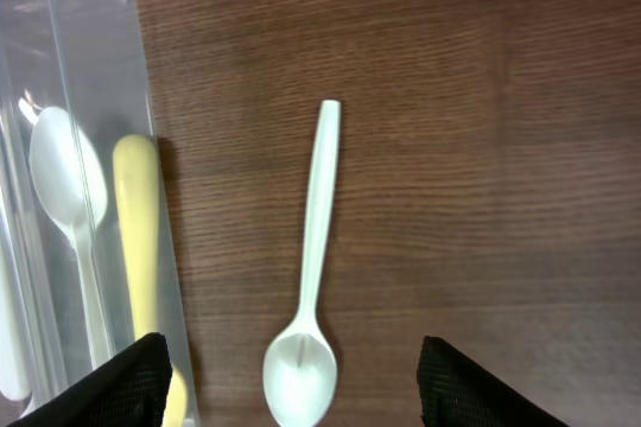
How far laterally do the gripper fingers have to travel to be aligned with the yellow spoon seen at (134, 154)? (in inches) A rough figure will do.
3 inches to the left or so.
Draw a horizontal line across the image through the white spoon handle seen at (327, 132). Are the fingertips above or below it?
In the image, the fingertips are below the white spoon handle seen at (327, 132).
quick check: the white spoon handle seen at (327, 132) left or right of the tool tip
Pretty sure it's right.
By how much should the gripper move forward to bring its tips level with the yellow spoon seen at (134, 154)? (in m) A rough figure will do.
Approximately 0.10 metres.
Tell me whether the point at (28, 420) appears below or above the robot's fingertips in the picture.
In the picture, the point at (28, 420) is below the robot's fingertips.
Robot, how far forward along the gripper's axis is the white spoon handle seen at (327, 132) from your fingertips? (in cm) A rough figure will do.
Looks like 10 centimetres.
